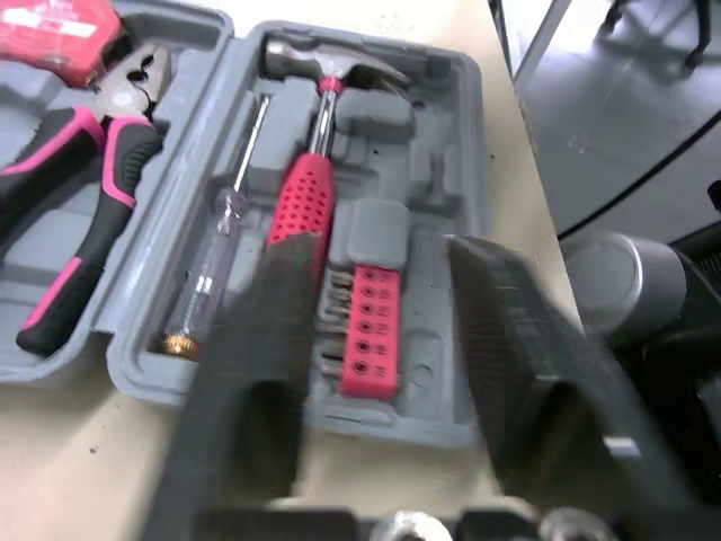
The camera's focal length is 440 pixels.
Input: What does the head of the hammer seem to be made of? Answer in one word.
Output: metal
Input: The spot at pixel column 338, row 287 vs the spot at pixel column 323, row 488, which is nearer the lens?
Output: The spot at pixel column 323, row 488 is closer to the camera.
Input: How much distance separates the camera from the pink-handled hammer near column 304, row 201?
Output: Close to 165 mm.
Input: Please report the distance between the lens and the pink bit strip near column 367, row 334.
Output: I'd say 143 mm.
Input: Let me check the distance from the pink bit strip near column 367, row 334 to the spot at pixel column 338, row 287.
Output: About 23 mm.
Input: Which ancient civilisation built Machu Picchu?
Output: the Inca
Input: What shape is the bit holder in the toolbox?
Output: a rectangular block
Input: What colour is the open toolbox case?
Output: grey
